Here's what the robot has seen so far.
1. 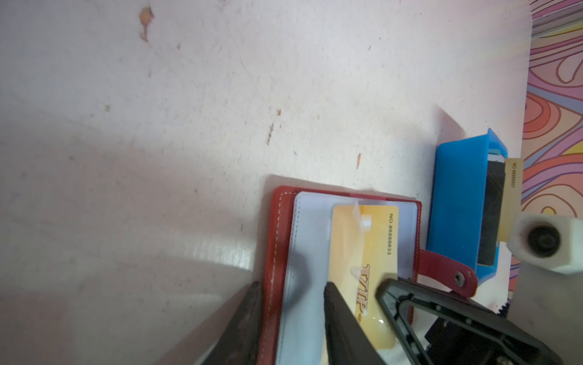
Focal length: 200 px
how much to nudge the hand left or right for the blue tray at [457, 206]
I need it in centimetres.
15.4 centimetres right.

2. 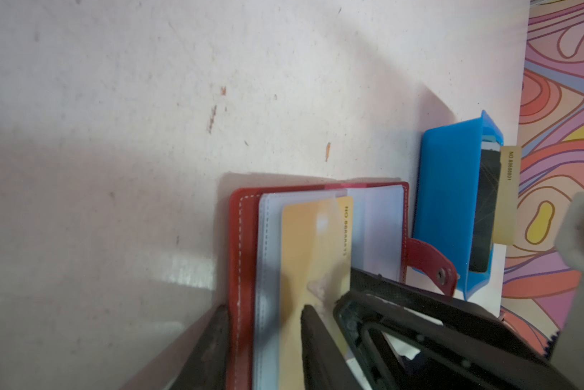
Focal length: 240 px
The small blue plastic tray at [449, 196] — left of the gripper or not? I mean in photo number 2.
No.

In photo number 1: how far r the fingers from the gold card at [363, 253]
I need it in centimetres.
Approximately 5.2 centimetres.

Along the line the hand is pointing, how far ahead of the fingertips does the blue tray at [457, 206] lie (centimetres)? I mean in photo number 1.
Approximately 9.5 centimetres.

